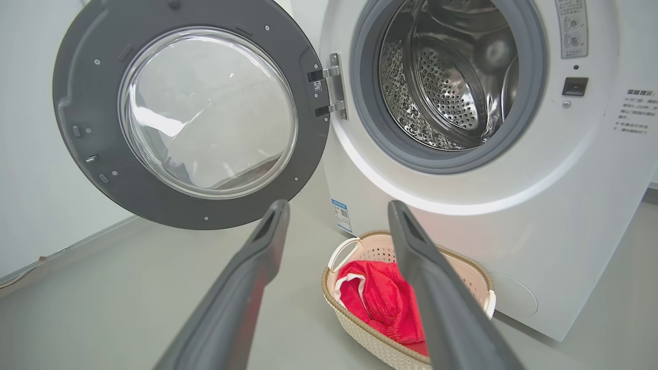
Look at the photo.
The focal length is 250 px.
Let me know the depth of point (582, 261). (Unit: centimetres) 35.8
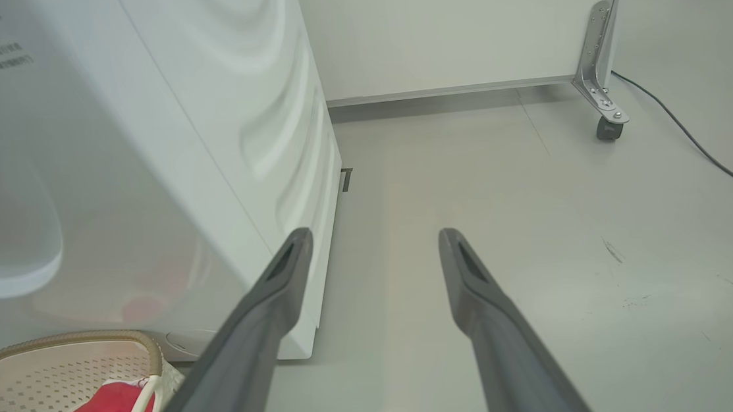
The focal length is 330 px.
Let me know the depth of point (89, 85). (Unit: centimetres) 16.8
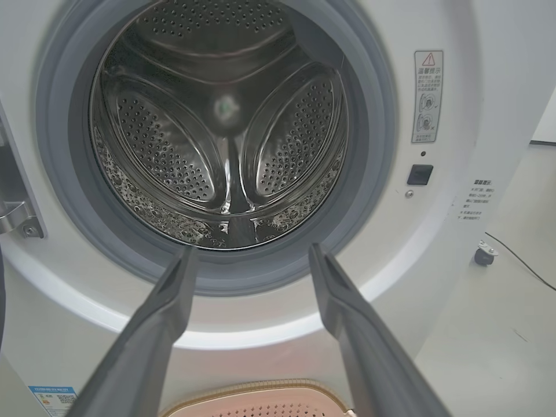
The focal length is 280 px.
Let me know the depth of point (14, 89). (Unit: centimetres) 20.7
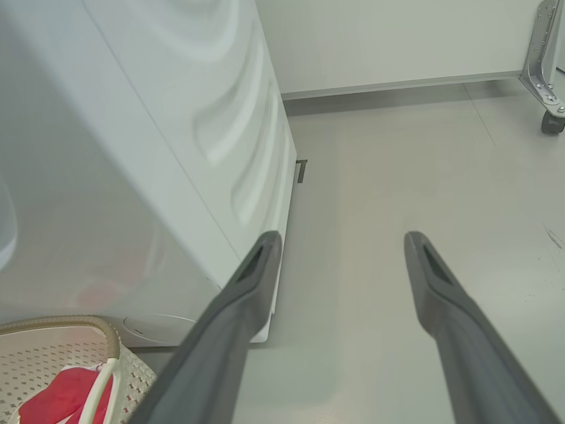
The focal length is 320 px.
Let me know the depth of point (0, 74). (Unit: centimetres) 19.0
